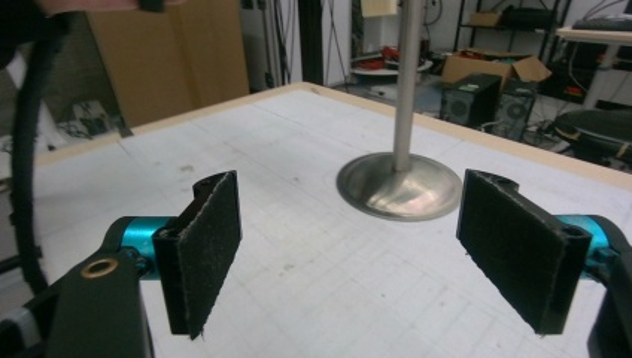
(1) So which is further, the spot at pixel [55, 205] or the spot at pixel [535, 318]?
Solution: the spot at pixel [55, 205]
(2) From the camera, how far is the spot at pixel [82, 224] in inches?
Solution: about 13.8 inches
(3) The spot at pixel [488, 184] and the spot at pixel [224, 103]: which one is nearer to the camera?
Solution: the spot at pixel [488, 184]
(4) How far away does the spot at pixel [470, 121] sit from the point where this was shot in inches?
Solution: about 68.1 inches
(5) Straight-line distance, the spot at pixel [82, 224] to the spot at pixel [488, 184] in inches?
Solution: about 15.8 inches
